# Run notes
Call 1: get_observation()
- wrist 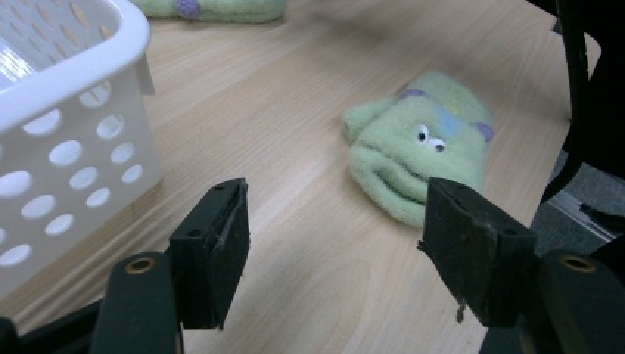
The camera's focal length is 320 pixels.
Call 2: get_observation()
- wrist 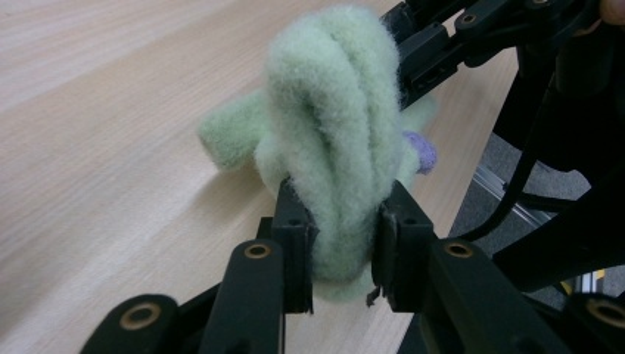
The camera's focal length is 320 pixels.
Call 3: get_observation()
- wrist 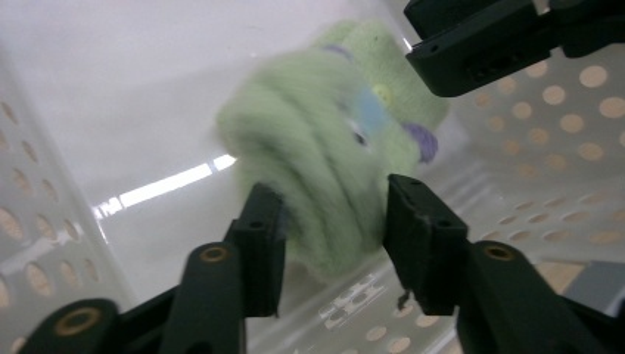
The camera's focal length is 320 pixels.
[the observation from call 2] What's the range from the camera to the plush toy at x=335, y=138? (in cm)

7.8

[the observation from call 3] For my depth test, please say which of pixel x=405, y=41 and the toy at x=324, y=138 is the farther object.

pixel x=405, y=41

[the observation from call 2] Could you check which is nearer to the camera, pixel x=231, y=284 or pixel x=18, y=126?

pixel x=231, y=284

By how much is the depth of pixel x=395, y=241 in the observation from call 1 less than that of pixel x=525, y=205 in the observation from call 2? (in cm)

99.4

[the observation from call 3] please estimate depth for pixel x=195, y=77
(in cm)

15.4

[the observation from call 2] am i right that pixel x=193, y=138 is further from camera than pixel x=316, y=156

Yes

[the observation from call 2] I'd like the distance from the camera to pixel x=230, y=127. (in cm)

11.2

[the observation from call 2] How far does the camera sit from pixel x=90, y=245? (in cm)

11.9

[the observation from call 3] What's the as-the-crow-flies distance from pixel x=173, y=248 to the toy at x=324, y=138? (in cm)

9.0

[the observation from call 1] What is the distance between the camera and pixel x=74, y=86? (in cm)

7.4

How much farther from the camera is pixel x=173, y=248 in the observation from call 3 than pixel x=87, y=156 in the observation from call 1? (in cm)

3.2

